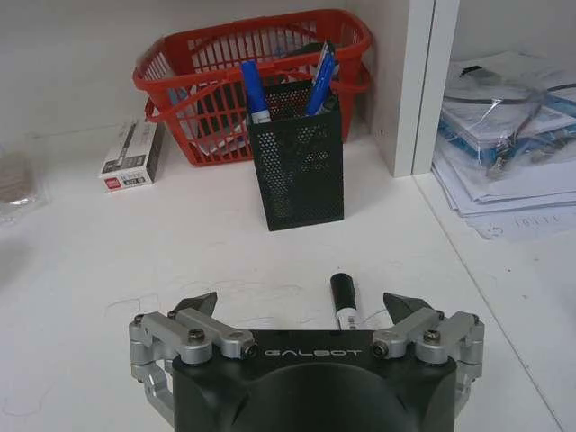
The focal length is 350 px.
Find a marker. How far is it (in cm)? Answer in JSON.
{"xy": [340, 283], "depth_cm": 26.2}
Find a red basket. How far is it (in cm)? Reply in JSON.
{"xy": [211, 85], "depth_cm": 33.4}
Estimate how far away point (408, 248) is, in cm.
29.4
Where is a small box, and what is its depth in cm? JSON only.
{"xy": [130, 164], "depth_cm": 41.3}
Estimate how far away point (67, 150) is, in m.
0.512
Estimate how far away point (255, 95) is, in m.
0.299
